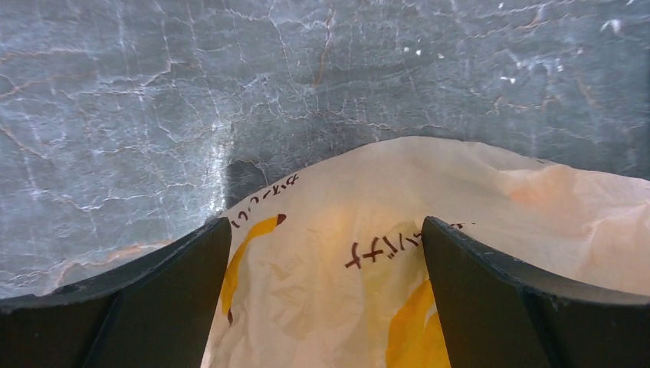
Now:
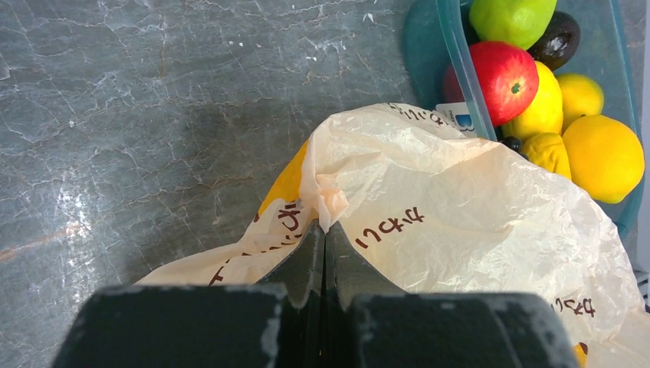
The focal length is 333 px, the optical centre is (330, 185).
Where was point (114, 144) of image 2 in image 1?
[249, 156]
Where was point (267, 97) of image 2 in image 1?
[435, 125]
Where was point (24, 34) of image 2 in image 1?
[191, 25]
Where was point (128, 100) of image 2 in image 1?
[274, 107]
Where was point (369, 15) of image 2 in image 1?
[614, 23]
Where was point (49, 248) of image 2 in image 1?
hidden
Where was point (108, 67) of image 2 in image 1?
[261, 68]
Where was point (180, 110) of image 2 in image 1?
[327, 126]
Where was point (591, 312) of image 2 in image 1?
out of view
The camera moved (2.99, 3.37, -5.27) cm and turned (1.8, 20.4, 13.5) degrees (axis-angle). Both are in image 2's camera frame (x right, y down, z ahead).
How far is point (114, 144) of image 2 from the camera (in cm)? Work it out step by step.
Match in image 1: (249, 156)
Lens distortion: small
Without the rotation = (249, 156) rotated by (-1.8, -20.4, -13.5) degrees = (102, 201)
Parallax in y = 201 - 144 = 57 px
Pixels from centre = 201 - 185 = 16 px
Depth = (focal length · move down - pixels from centre · move ahead) / parallax = (333 · 3.37 - 16 · (-5.27)) / 57 = (1122.21 - (-84.32)) / 57 = 1206.53 / 57 = 21.2 cm
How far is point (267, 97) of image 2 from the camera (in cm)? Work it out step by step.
Match in image 1: (435, 125)
Lens distortion: small
Without the rotation = (435, 125) rotated by (-1.8, -20.4, -13.5) degrees = (299, 130)
Parallax in y = 130 - 97 = 33 px
Pixels from centre = 130 - 185 = -55 px
Depth = (focal length · move down - pixels from centre · move ahead) / parallax = (333 · 3.37 - (-55) · (-5.27)) / 33 = (1122.21 - 289.85) / 33 = 832.36 / 33 = 25.2 cm
